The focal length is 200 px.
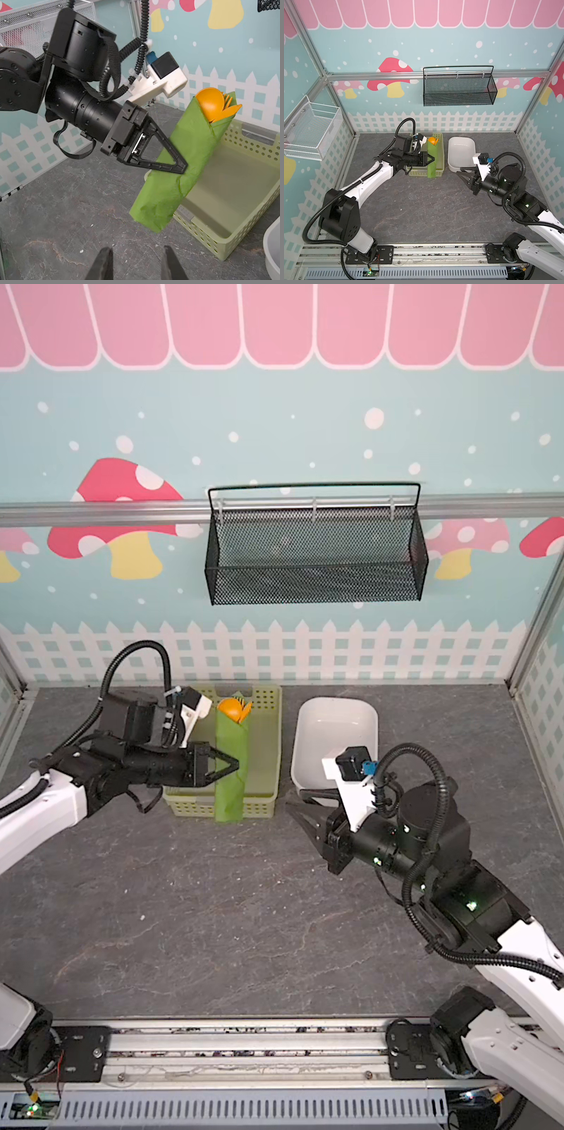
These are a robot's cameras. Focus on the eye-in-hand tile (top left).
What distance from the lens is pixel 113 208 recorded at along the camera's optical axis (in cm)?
50.9

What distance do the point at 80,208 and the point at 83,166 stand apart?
162 mm

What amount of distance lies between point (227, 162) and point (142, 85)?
36.6 cm

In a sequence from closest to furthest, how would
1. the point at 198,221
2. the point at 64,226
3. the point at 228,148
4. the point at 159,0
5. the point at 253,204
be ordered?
the point at 198,221
the point at 253,204
the point at 64,226
the point at 228,148
the point at 159,0

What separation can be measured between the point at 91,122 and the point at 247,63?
514 mm

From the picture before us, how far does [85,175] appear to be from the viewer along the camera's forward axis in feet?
2.069

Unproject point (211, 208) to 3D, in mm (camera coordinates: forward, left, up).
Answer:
(447, -160, -143)

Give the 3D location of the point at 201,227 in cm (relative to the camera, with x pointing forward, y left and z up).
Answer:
(33.5, -10.3, -13.7)

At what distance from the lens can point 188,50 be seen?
70.8cm

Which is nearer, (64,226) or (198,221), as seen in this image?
(198,221)

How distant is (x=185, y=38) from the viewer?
0.697m

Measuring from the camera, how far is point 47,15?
0.568 metres

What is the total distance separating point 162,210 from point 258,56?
0.498 m

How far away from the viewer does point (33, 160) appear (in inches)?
28.75

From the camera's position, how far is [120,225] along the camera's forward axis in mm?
467

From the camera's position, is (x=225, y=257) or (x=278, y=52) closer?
(x=225, y=257)

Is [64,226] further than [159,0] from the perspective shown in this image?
No

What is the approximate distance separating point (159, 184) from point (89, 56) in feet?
0.572

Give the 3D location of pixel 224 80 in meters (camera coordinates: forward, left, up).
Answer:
(0.655, -0.267, 0.176)

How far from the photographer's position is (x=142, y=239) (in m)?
0.427

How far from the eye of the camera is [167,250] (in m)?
0.087

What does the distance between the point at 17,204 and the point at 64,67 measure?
1.692 ft

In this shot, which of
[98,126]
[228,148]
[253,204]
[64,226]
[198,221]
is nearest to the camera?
[98,126]
